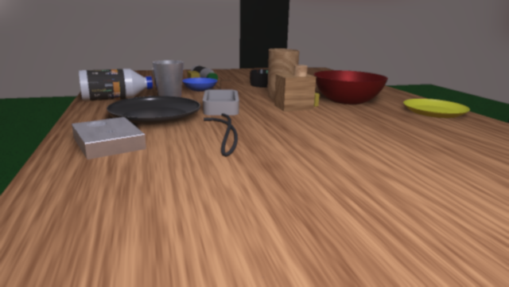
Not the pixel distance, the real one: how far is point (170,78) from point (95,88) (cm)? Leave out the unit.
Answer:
16.3
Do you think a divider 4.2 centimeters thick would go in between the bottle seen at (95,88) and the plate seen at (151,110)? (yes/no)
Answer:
yes
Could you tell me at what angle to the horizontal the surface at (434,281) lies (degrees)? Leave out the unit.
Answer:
0
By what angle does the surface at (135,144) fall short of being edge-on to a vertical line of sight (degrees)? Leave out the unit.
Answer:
0
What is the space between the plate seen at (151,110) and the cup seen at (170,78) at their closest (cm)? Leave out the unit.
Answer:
2.0
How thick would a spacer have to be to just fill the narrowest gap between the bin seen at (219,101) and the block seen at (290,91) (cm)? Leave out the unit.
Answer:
8.3
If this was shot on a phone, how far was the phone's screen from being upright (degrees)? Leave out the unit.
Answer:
20
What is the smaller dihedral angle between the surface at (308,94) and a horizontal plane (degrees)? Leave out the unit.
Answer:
90
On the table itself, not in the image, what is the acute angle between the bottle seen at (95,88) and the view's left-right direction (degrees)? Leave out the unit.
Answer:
23
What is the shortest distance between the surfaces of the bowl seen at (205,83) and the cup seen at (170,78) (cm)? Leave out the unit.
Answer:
7.2
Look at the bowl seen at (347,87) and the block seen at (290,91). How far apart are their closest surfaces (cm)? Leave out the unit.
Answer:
3.6
